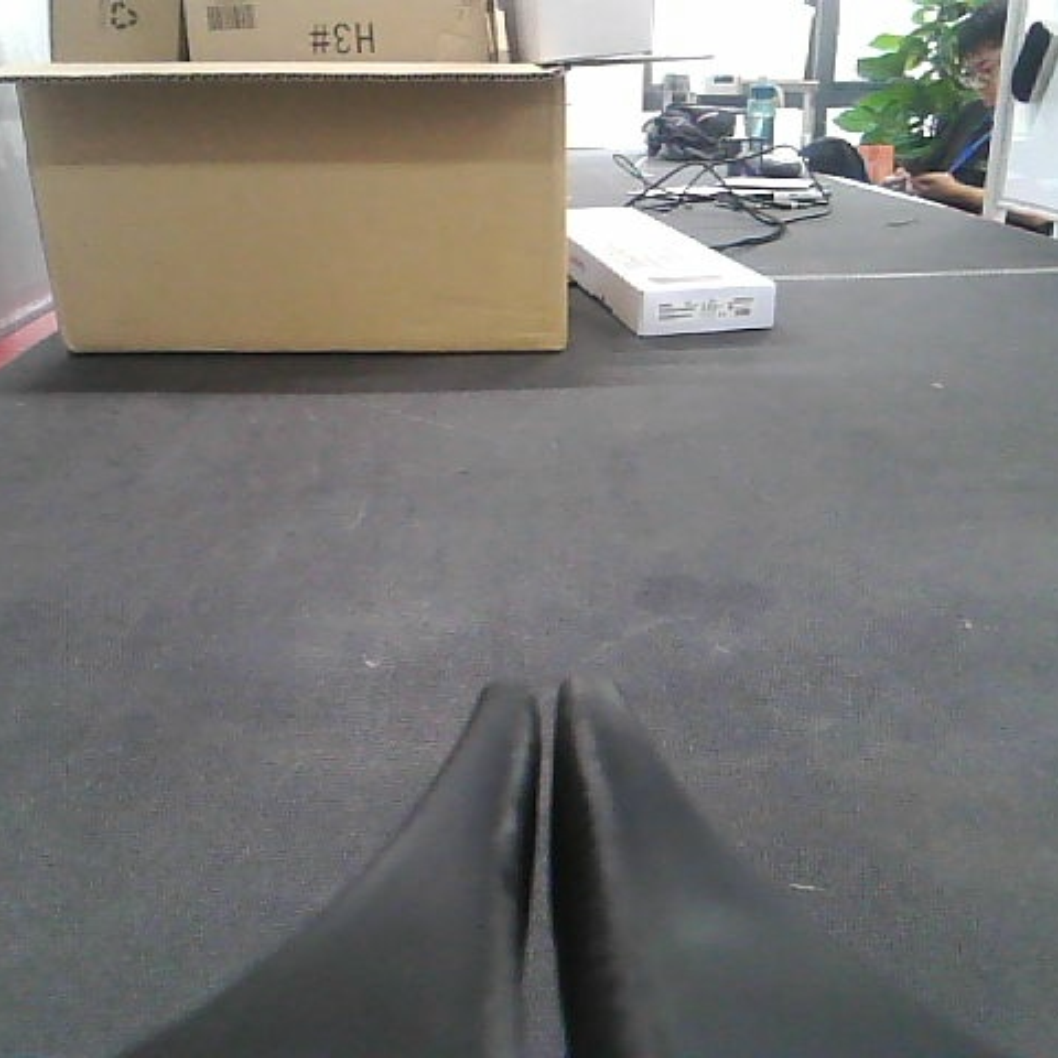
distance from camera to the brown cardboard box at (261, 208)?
921 millimeters.
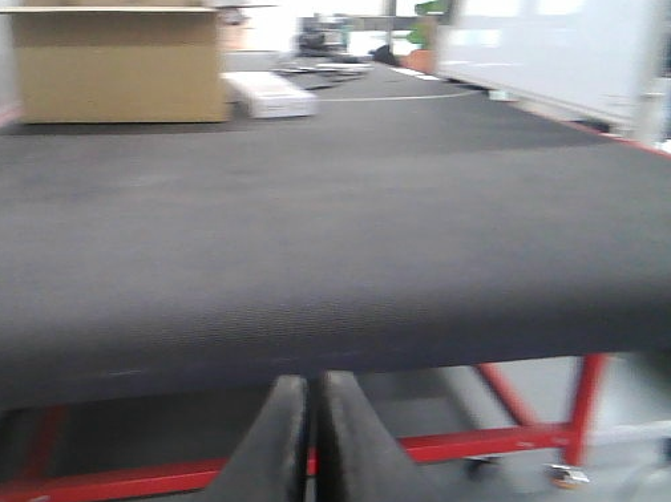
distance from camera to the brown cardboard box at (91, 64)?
1427 millimeters.
